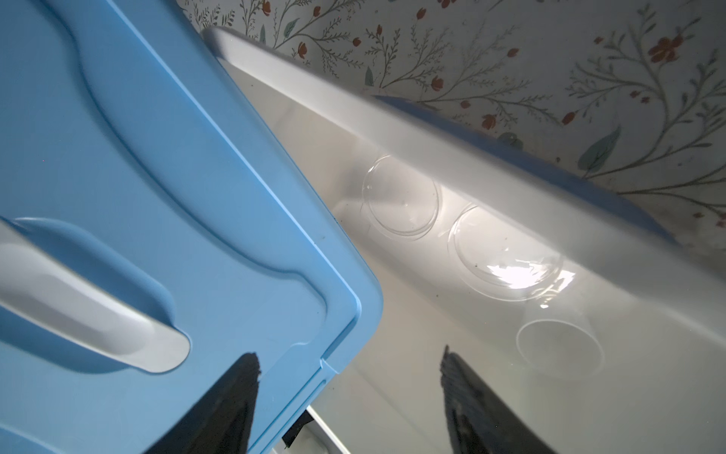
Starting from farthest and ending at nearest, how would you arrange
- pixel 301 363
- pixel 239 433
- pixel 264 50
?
pixel 301 363 > pixel 264 50 > pixel 239 433

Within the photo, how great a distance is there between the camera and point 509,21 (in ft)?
0.617

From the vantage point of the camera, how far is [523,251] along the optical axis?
234 mm

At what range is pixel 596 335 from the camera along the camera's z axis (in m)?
0.222

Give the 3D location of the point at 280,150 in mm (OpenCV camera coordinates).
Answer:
(-33, -31, 120)

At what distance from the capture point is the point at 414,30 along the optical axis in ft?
0.746

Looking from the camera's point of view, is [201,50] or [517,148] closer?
[201,50]

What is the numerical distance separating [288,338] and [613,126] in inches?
9.92

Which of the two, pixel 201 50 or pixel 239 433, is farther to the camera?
pixel 201 50

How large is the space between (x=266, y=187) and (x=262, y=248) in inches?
1.21

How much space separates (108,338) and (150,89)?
105mm

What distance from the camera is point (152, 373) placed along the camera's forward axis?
0.424 ft

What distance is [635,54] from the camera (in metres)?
0.158

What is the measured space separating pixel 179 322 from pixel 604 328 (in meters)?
0.317

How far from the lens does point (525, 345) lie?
0.263 m

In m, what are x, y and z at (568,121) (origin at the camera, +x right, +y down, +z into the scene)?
(0.161, -0.069, 0.187)

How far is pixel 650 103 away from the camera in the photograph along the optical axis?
161mm

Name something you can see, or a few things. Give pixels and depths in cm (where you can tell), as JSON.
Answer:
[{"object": "lid", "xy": [157, 157], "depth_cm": 10.9}, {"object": "small glass vessel", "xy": [558, 350]}]
